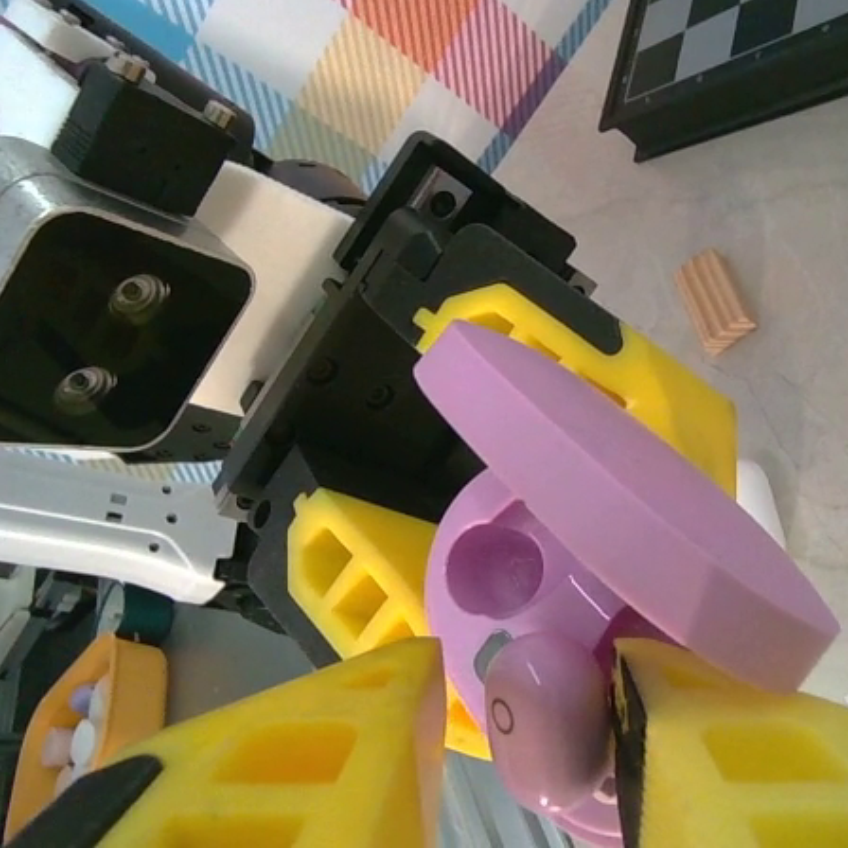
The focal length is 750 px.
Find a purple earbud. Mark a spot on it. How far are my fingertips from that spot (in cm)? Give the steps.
Where the fingertips would meet: at (529, 676), depth ≈ 9.3 cm
Purple earbud: at (546, 686), depth ≈ 8.5 cm
Forward = object depth - fingertip depth = 8.5 - 9.3 = -0.8 cm
Right of the fingertips ≈ 0.2 cm
Down from the fingertips ≈ -0.2 cm
Total distance = sqrt(forward^2 + right^2 + down^2) = sqrt((-0.8)^2 + 0.2^2 + (-0.2)^2) = 0.8 cm
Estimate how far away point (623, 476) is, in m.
0.073
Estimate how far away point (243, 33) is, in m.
0.590
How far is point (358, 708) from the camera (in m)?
0.072
